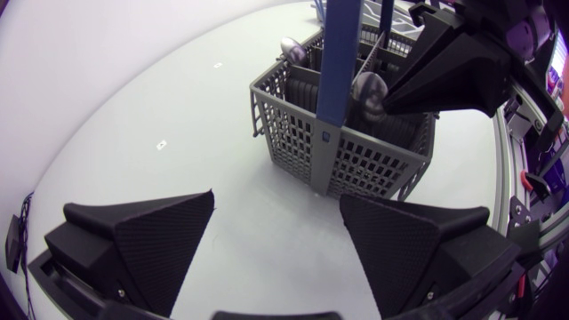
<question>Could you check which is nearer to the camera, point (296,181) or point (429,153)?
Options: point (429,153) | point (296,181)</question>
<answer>point (429,153)</answer>
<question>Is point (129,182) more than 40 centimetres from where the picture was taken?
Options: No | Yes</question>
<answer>No</answer>
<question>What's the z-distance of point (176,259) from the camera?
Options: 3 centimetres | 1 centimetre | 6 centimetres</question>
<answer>6 centimetres</answer>
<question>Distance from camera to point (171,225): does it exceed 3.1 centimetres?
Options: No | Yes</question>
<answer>Yes</answer>
